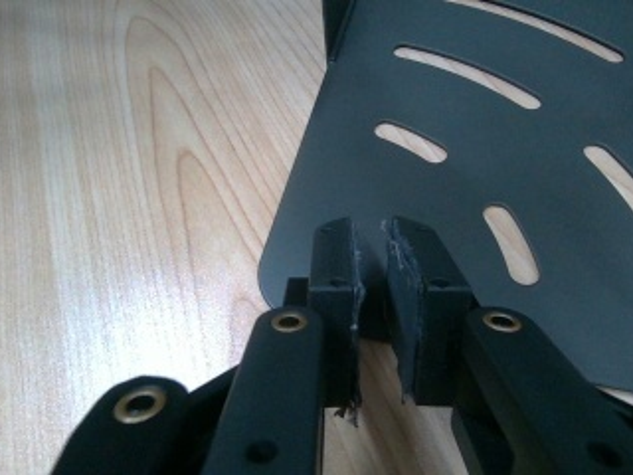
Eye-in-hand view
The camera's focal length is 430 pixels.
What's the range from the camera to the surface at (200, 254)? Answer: ~4.9 inches
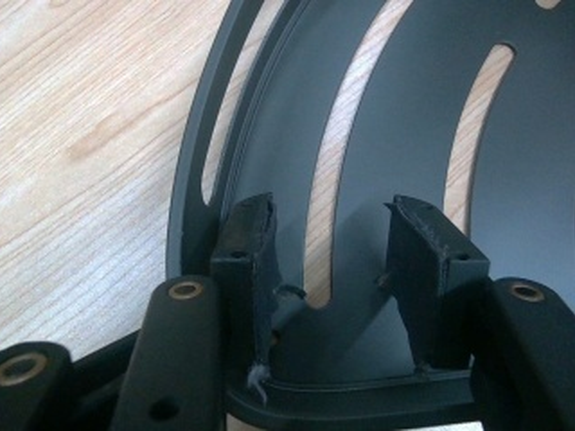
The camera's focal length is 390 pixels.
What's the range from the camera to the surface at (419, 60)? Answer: ~4.6 inches
